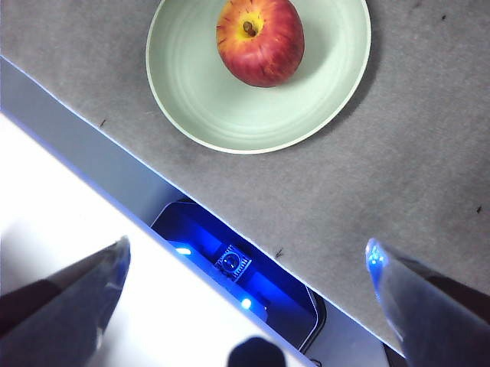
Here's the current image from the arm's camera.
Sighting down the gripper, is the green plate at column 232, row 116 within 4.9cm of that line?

yes

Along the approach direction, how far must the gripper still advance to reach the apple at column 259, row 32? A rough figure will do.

Something like 0.16m.

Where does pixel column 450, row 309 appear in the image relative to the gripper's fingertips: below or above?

In the image, pixel column 450, row 309 is below the gripper's fingertips.

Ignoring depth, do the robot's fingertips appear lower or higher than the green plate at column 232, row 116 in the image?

The robot's fingertips are lower in the image.

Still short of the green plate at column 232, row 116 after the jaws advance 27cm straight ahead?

no

